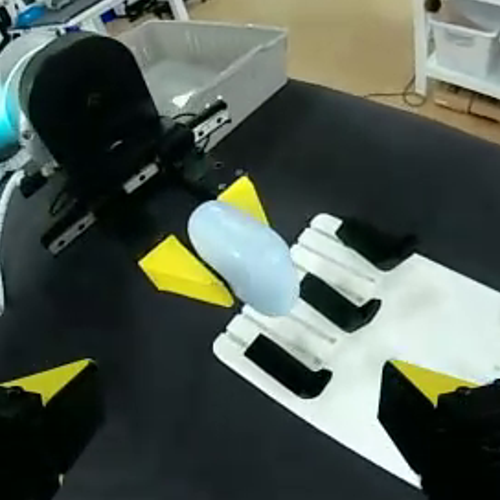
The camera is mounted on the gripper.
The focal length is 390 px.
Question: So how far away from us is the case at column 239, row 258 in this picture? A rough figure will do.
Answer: 149 millimetres.

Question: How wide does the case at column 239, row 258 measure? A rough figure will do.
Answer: 27 millimetres.

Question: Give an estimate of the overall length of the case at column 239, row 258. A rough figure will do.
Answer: 57 millimetres.

